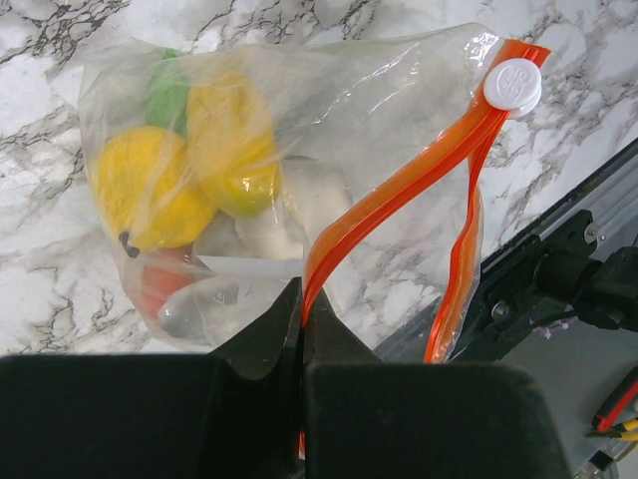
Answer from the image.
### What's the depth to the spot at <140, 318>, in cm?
Approx. 31.7 cm.

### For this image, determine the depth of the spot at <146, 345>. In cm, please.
Approx. 32.5 cm.

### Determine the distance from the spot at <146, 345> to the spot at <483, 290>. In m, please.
Approx. 0.382 m.

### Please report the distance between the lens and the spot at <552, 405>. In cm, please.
Approx. 61.6 cm.

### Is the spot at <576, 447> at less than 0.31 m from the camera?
No.

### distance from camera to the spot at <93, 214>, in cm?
Approx. 28.5 cm.

